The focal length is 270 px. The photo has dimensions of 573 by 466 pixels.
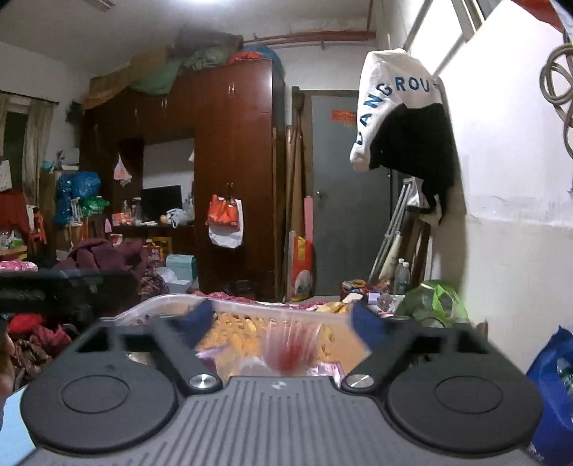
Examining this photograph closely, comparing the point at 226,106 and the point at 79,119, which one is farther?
the point at 79,119

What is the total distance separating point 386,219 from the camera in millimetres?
2492

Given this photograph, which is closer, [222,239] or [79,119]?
[222,239]

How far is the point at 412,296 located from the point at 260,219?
5.865 ft

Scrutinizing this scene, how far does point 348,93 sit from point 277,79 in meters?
0.756

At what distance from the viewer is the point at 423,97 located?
0.998 m

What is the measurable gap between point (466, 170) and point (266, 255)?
1.815 meters

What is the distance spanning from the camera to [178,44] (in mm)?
2268

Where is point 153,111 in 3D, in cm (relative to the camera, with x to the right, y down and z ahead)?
(-141.3, -138.5, 241.9)

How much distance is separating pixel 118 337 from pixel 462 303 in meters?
1.152

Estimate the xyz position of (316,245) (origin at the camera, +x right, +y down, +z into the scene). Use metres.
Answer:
(0.328, 0.061, 2.629)

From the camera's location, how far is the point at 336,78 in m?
2.524

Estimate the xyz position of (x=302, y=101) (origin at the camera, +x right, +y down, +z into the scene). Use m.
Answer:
(0.210, -1.493, 2.623)

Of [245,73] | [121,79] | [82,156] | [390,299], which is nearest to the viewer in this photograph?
[390,299]

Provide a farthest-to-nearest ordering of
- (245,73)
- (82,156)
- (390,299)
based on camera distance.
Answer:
(82,156) > (245,73) > (390,299)

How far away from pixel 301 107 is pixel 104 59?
2.972m

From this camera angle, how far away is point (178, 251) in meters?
2.611

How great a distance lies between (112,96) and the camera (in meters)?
2.486

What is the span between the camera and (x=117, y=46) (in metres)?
2.313

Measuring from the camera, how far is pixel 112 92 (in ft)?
8.129

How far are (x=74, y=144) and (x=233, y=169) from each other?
2645 millimetres

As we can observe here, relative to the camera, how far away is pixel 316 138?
248.4 centimetres

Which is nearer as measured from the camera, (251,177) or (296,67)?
(251,177)
